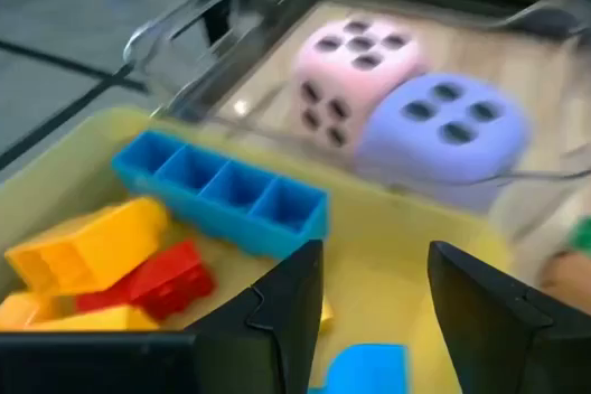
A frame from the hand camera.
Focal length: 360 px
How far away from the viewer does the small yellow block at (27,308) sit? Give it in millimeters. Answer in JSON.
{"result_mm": 189}
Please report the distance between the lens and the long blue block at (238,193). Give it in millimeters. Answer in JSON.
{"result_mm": 216}
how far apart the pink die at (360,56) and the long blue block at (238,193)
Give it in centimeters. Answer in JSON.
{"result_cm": 11.9}
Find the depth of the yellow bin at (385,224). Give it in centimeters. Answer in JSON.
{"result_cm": 20.9}
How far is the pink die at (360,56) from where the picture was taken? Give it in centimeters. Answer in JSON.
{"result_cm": 24.0}
